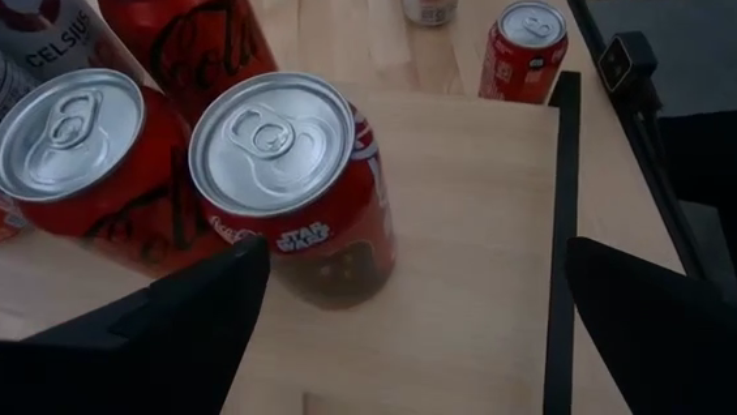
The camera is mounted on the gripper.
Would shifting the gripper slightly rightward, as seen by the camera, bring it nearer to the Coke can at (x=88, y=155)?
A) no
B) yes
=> A
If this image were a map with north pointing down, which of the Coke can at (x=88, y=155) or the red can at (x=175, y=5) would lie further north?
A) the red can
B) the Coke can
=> B
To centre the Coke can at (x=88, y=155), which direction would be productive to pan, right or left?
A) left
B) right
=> A
